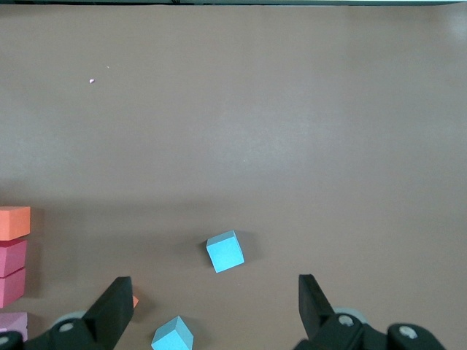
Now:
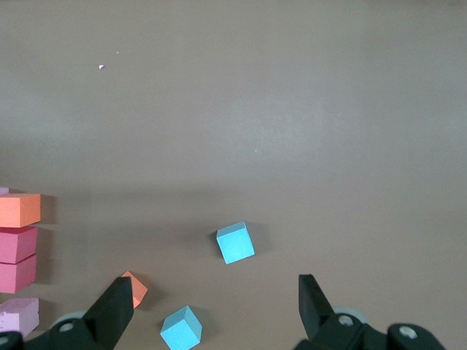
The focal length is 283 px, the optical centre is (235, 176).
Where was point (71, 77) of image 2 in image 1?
[61, 91]
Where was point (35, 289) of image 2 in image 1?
[23, 303]
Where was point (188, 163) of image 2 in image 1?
[178, 174]
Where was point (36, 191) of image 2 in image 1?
[25, 204]
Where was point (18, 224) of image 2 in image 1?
[7, 237]
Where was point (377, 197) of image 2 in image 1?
[363, 204]
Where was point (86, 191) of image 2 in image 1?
[76, 203]
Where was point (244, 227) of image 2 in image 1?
[233, 236]
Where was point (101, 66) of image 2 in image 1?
[91, 80]
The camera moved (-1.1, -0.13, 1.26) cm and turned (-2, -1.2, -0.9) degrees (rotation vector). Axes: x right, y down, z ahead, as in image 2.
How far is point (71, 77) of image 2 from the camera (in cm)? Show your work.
Match in image 1: (61, 91)
Lens distortion: small
Without the rotation = (61, 91) rotated by (2, 1.2, 0.9) degrees = (69, 79)
Shift in x = 69 - 71 = -2 px, too small to triangulate
Depth by eye ~ 58.6 cm
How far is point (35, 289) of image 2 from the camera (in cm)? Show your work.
Match in image 1: (23, 303)
Lens distortion: small
Without the rotation = (23, 303) rotated by (2, 1.2, 0.9) degrees = (33, 286)
Shift in y = 286 - 289 = -3 px, too small to triangulate
Depth by eye ~ 62.0 cm
